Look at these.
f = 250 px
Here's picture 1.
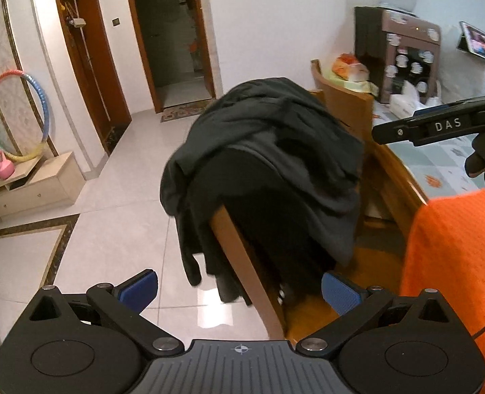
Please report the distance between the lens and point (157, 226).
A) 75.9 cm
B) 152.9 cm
B
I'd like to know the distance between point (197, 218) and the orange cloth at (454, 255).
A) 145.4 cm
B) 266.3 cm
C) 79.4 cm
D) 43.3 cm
D
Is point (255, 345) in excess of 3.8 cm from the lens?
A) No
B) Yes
B
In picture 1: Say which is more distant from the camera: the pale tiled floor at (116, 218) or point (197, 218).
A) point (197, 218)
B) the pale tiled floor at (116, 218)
B
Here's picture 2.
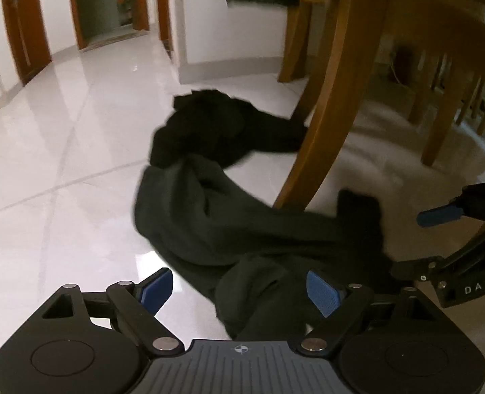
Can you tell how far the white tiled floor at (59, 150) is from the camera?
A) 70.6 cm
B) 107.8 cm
A
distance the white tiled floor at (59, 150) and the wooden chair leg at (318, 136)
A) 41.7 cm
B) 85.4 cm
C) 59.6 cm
B
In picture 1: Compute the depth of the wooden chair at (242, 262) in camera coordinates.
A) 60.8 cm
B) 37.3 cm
B
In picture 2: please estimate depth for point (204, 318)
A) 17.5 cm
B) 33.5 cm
B
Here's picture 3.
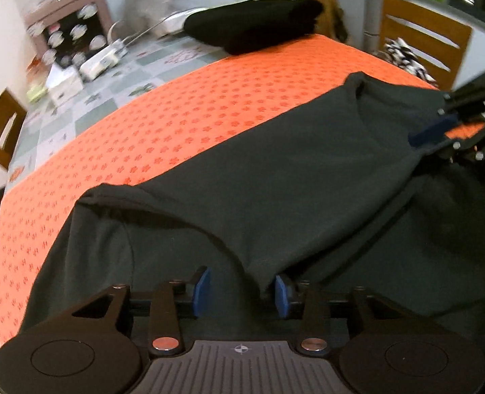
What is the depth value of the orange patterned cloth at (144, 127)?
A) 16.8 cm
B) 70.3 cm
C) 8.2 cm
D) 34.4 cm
D
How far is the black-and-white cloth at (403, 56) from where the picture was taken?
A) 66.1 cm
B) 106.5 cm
A
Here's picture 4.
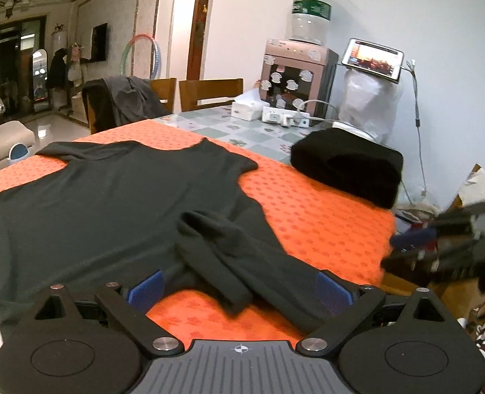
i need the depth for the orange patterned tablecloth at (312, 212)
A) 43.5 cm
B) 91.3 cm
A
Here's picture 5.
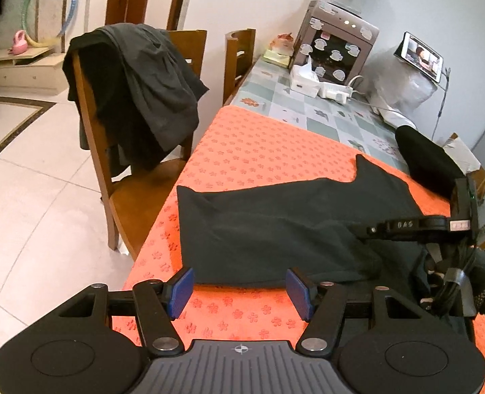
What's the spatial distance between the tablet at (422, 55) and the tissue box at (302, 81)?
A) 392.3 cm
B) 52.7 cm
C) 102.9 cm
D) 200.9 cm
B
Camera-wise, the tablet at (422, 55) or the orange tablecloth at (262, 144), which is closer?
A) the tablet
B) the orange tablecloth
B
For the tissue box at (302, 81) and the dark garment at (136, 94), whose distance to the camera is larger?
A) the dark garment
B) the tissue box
B
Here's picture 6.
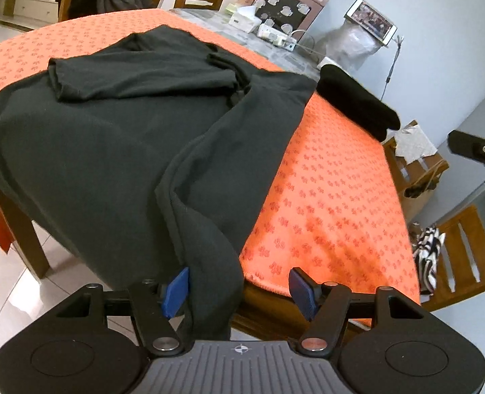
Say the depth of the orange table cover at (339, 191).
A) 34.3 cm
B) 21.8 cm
A
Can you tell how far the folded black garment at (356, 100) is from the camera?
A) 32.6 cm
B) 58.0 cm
B
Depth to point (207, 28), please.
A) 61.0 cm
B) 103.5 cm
A
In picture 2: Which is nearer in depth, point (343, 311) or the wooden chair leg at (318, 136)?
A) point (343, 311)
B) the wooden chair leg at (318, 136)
A
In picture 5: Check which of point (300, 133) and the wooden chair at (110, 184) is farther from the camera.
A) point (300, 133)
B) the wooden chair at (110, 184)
B
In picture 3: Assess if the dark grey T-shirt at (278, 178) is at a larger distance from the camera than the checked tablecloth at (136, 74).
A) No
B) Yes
A
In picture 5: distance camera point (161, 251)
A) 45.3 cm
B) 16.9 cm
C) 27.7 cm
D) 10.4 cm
C
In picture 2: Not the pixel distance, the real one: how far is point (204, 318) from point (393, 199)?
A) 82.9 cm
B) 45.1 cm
B
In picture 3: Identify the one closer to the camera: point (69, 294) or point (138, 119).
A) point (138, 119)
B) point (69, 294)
B
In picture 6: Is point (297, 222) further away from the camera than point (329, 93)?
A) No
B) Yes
A
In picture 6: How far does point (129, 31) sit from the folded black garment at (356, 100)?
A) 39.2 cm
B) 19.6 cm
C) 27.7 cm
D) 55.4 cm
D
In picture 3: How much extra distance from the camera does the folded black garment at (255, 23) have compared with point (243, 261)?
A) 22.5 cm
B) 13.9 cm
A
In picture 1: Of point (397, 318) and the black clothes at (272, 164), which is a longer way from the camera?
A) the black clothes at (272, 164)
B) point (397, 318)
A
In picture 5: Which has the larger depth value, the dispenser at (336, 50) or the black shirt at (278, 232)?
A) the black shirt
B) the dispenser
B
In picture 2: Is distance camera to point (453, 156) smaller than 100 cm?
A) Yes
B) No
A
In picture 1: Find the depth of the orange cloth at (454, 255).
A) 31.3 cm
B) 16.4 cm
A
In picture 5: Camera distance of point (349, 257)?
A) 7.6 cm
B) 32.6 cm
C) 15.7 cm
B
